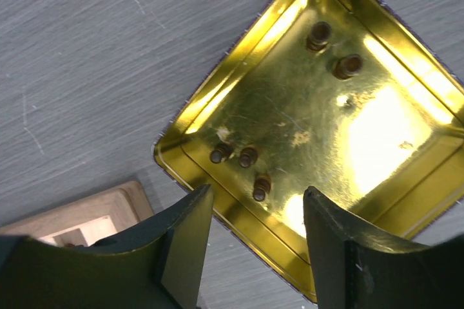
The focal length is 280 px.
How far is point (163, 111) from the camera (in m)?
0.240
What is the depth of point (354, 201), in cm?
23.4
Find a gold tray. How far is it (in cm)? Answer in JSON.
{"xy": [362, 125], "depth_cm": 21.9}
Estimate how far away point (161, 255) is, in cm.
7.3
